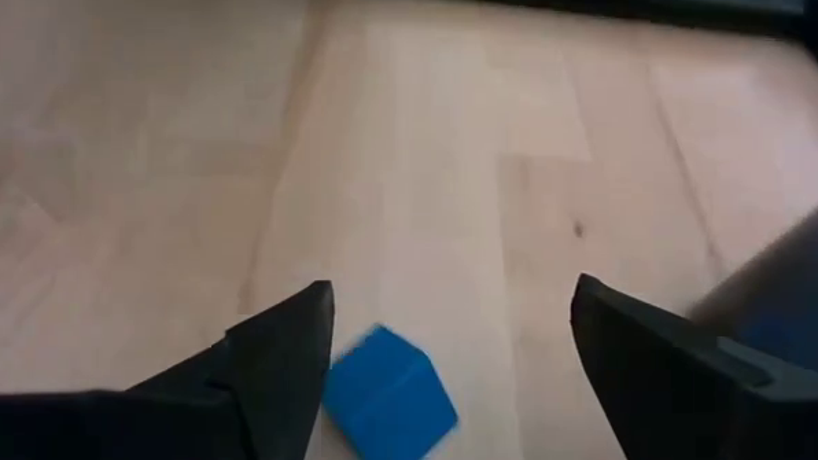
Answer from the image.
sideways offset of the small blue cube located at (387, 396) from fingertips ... 16 millimetres to the left.
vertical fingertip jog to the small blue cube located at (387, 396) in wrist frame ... 30 millimetres down.
